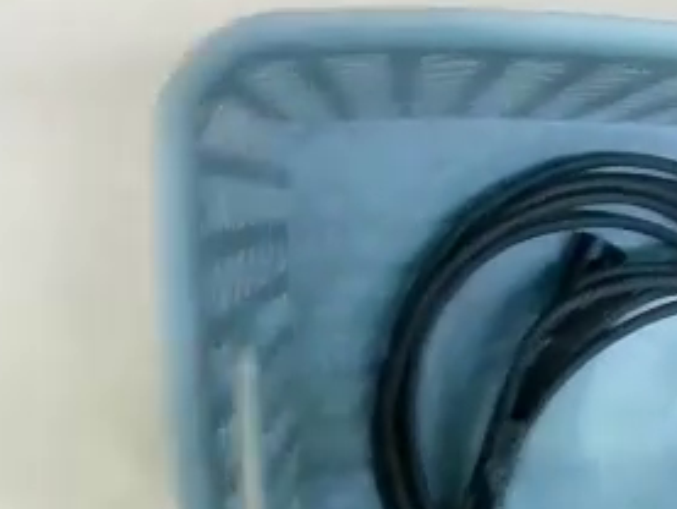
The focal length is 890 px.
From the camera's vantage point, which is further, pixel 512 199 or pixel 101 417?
pixel 101 417

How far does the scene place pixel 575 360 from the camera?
10.33 inches

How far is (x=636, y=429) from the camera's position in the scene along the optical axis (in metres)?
0.285

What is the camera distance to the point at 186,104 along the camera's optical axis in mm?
157

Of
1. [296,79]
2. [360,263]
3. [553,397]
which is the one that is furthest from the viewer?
[360,263]

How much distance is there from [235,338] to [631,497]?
0.166m

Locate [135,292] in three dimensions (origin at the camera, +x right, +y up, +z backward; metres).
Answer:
(-0.068, -0.011, -0.291)

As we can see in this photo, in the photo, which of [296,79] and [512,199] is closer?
[296,79]

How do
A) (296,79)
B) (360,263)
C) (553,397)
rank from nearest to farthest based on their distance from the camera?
(296,79)
(553,397)
(360,263)

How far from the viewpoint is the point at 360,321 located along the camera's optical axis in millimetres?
284

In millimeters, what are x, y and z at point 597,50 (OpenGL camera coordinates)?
(47, 39, -158)

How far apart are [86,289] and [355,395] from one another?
97mm

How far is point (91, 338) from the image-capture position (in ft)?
0.963

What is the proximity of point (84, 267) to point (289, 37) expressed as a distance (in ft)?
0.522

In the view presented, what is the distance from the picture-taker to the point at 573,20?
6.11 inches

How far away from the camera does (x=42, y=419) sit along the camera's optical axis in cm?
29.7

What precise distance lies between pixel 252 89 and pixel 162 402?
0.473 feet

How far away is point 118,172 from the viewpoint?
0.941 ft

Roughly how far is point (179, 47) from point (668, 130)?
16.0 cm

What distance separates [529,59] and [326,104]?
77 millimetres

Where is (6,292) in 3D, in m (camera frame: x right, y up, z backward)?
(-0.115, -0.010, -0.293)

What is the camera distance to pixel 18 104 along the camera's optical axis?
28.5 centimetres

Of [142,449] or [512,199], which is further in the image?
[142,449]
